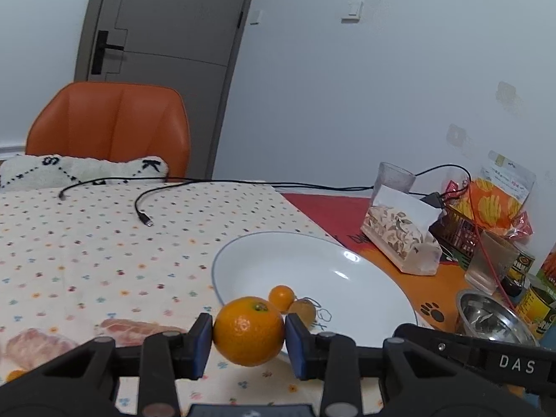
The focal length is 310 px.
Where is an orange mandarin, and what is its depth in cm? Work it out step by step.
Location: (249, 330)
Opposite edges: (248, 296), (248, 367)
Apparent span = 367 − 296 = 71 px
Real span ≈ 3.4 cm
Depth = focal length × real span / apparent span = 310 × 3.4 / 71 = 14.8 cm
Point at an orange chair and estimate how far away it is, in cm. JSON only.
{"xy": [111, 125], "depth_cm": 78.1}
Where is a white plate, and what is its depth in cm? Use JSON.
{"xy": [355, 272], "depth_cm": 35.4}
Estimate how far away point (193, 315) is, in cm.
27.4
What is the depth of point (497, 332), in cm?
30.7
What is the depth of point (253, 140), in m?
1.521
